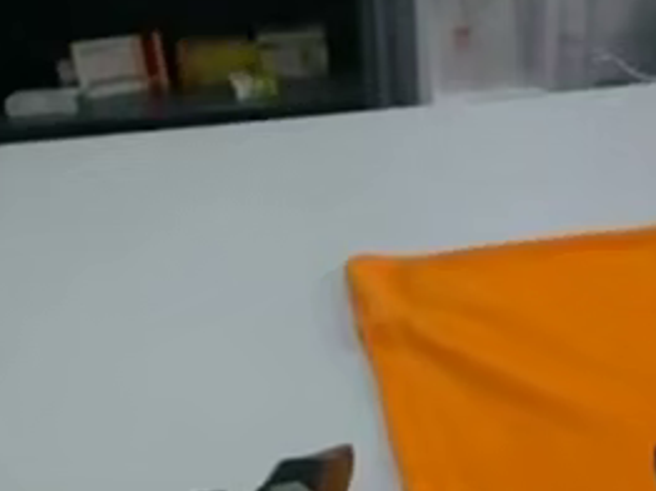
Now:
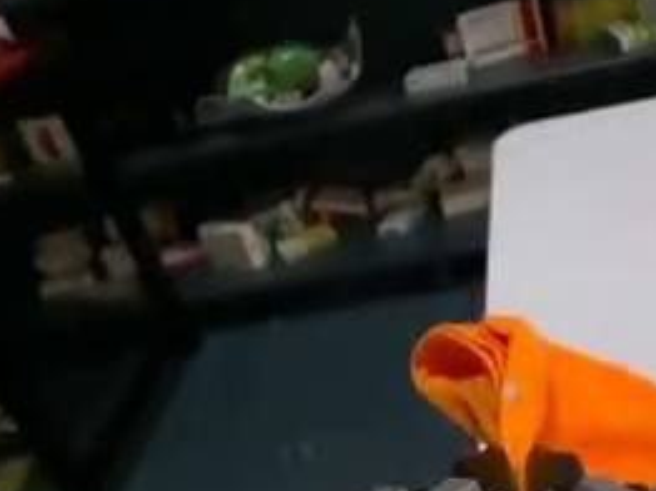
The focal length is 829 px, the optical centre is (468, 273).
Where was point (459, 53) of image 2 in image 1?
[72, 82]
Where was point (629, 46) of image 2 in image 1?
[245, 95]
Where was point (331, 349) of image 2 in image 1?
out of view
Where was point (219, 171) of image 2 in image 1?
out of view
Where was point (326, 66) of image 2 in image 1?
out of view
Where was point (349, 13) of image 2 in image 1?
out of view
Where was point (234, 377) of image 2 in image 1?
out of view
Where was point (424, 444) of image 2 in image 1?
out of view
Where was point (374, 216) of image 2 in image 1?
out of view
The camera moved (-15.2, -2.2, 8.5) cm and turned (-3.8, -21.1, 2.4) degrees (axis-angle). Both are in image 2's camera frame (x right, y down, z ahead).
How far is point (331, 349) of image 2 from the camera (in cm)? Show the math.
Match in image 1: out of view, so can't triangulate
Depth by eye ~ 186.7 cm
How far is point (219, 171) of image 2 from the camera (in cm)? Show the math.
Match in image 1: out of view, so can't triangulate
Depth by eye ~ 201.0 cm
